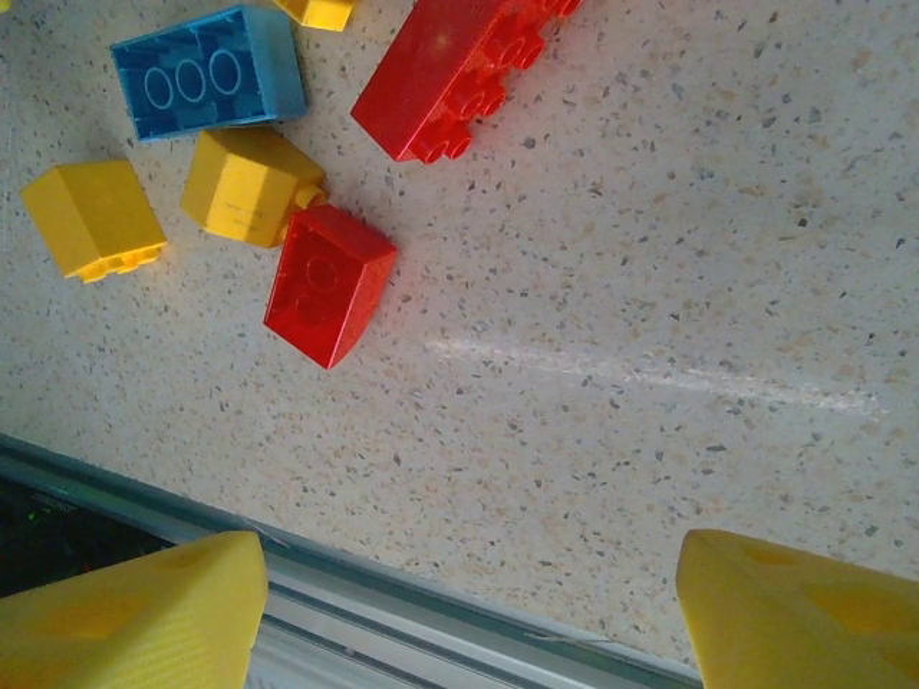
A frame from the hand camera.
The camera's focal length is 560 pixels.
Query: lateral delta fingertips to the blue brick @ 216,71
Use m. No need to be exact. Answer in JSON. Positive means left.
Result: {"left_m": 0.08}
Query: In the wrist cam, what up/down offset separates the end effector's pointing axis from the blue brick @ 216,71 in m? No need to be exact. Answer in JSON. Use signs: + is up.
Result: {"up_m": 0.07}
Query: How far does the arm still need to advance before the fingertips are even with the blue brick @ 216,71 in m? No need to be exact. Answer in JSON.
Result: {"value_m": 0.13}
